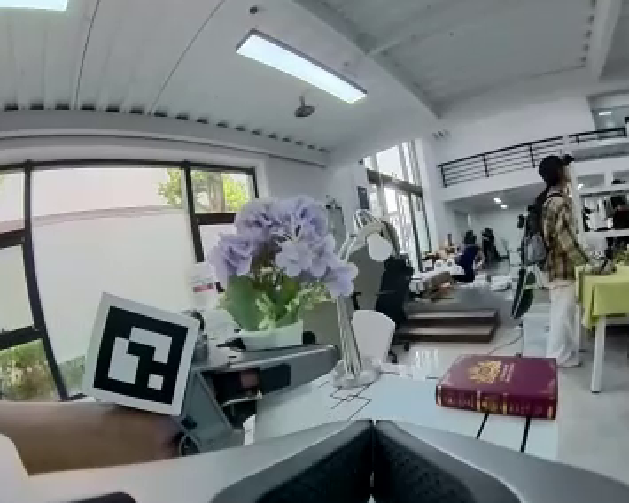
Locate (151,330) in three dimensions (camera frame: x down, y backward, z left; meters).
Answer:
(0.045, -0.157, 0.103)

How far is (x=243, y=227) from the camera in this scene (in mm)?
218

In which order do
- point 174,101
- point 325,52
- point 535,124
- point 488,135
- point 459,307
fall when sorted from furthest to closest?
point 488,135 > point 535,124 > point 459,307 > point 174,101 > point 325,52

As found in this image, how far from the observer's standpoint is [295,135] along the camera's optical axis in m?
3.65

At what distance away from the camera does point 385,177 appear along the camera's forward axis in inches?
191.64

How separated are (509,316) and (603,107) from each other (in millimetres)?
4562

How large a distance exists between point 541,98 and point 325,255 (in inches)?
137.75

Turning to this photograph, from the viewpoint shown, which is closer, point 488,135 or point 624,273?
point 624,273

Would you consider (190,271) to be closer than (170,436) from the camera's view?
No

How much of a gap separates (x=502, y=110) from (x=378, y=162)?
2544mm

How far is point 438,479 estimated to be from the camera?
0.178ft

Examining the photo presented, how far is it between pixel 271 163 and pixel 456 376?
11.814 ft

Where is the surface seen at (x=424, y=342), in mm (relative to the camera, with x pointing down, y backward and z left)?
(977, -2601, -1165)

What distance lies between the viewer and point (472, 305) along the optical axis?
286.5 cm

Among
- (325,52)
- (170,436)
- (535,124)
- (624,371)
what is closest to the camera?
(170,436)

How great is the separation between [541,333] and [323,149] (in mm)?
3828

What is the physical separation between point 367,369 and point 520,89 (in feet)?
11.21

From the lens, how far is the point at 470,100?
2674mm

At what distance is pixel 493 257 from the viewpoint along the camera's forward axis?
14.331ft

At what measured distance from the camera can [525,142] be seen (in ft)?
13.34

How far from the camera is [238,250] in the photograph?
0.735 ft

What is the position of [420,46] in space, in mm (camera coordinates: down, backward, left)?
(-1850, -2010, -821)

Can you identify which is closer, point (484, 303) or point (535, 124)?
point (484, 303)
